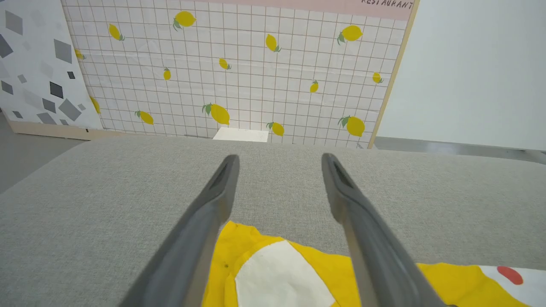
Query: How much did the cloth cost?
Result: Can't tell from the photo.
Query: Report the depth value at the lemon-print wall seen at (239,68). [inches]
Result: About 31.6 inches.
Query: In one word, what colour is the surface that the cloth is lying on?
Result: Grey
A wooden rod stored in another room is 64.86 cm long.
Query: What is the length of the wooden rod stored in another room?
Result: The wooden rod is 64.86 cm long.
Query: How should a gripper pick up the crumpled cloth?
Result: Pinch a raised fold gently and lift it slowly so it doesn't snag or drag.
